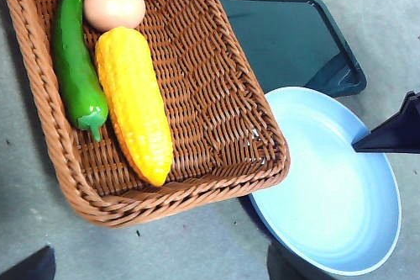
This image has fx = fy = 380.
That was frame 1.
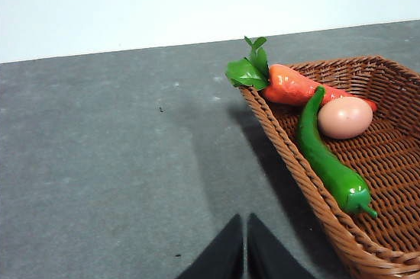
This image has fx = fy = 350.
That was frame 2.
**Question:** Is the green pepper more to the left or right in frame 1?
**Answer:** Left.

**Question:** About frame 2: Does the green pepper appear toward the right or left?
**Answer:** Right.

